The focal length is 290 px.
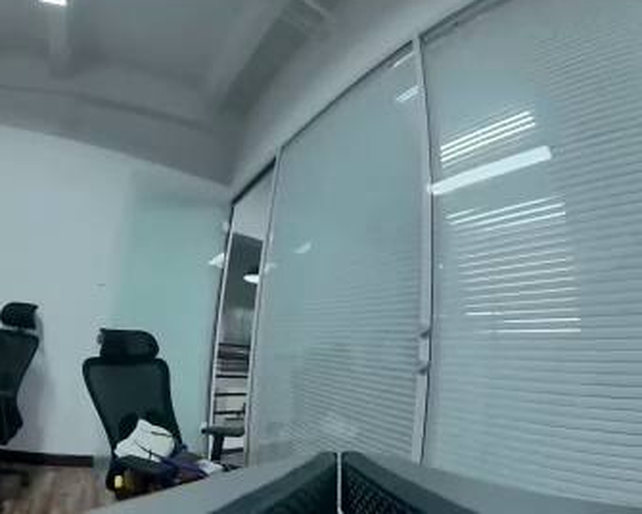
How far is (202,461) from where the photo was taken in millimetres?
1061

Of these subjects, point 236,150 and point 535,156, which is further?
point 236,150

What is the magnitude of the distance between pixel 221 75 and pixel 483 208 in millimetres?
2844

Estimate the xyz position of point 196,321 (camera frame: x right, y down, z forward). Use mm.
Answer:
(-1091, 532, 2372)

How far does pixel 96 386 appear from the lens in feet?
3.359

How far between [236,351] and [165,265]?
98.1 centimetres

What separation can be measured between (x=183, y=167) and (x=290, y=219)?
1628mm

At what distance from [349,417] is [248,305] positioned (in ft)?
6.154

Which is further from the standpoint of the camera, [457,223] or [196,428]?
[196,428]

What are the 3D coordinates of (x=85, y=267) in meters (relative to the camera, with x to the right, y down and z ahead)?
(-1.849, 0.012, 1.950)

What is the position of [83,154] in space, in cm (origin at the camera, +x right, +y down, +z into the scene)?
(-199.6, -94.5, 208.5)

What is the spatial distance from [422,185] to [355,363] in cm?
62.3

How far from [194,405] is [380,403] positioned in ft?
6.788

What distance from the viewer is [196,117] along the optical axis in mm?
2775

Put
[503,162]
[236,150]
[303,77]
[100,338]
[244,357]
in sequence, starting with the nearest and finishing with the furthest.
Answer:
[503,162] → [100,338] → [303,77] → [244,357] → [236,150]

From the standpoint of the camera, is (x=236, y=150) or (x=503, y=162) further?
(x=236, y=150)

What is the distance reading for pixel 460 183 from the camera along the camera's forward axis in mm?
793

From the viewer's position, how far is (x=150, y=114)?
8.208ft

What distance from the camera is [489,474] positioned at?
0.486 metres

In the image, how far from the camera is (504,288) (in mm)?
617

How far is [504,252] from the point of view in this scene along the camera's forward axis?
0.642 m

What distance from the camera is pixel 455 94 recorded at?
2.931 feet

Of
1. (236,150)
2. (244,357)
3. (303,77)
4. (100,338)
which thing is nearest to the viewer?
(100,338)
